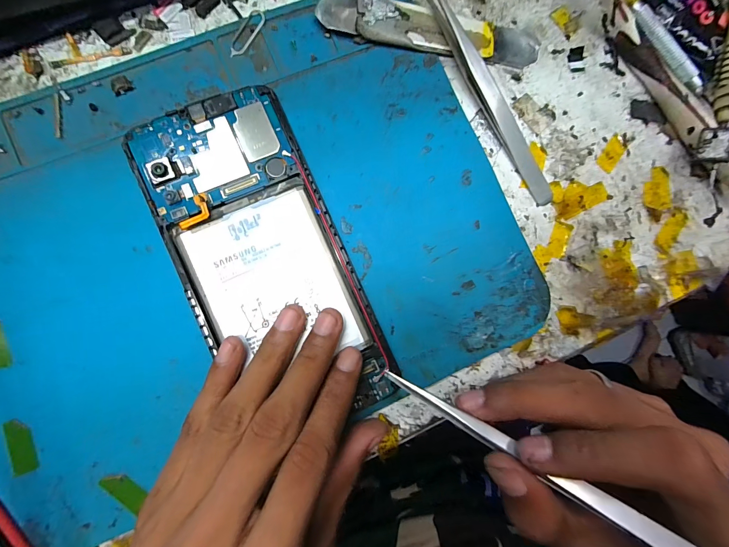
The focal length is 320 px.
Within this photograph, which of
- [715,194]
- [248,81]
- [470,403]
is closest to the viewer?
[470,403]

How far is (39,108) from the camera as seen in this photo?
5.81 inches

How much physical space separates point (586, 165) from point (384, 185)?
0.361 ft

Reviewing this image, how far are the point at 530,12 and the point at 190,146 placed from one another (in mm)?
192

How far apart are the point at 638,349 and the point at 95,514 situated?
136.8 centimetres

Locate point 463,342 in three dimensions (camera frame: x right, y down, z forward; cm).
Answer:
(4.8, 3.4, 15.6)

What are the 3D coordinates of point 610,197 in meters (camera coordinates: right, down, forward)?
(0.132, -0.041, 0.171)

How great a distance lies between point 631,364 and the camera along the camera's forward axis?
103.9 cm

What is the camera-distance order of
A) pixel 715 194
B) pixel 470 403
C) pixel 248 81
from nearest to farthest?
pixel 470 403 → pixel 248 81 → pixel 715 194

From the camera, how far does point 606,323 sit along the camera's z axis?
162 mm

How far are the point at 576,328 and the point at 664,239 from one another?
72 mm

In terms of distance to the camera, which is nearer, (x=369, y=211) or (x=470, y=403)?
(x=470, y=403)

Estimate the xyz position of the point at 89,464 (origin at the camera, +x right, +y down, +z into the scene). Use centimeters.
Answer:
(-12.1, 8.4, 14.1)

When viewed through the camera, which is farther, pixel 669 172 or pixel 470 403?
pixel 669 172

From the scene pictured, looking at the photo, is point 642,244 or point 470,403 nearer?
point 470,403

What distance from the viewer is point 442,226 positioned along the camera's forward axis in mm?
160

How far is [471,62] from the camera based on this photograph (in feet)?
0.512

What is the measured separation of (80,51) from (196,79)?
54 mm

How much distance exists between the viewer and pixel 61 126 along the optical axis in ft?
0.484

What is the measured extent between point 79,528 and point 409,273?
183 mm

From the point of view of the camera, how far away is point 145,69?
15.4 centimetres

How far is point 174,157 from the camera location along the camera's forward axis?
0.472 feet

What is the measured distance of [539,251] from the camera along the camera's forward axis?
0.164 m
